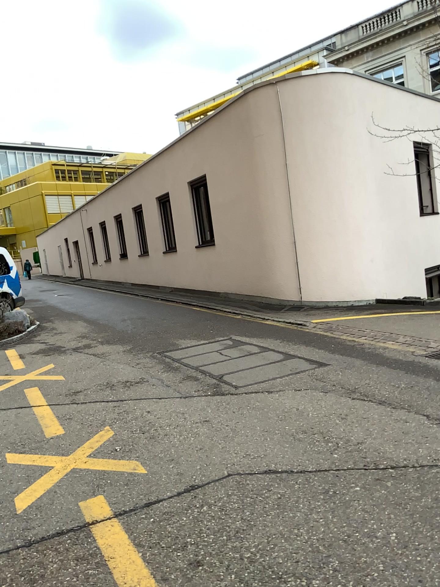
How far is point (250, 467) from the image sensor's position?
10.1ft

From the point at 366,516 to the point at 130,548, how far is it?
118 centimetres

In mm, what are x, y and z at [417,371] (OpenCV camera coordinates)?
(1887, 803, 4633)

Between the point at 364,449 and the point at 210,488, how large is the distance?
3.47ft

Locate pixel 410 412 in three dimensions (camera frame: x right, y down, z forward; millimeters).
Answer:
(1451, 953, 3691)

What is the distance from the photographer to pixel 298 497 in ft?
8.77

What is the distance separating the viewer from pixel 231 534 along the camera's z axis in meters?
2.40

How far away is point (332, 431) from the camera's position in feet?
11.5

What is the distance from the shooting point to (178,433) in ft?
12.2

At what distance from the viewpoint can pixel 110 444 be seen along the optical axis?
356 centimetres

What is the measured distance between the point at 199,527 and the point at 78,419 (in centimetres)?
204

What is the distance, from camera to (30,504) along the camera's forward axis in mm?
2832

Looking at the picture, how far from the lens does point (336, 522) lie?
242 centimetres

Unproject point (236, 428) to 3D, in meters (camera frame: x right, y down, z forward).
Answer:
(0.13, 1.08, 3.72)

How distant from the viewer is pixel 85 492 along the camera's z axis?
296 centimetres
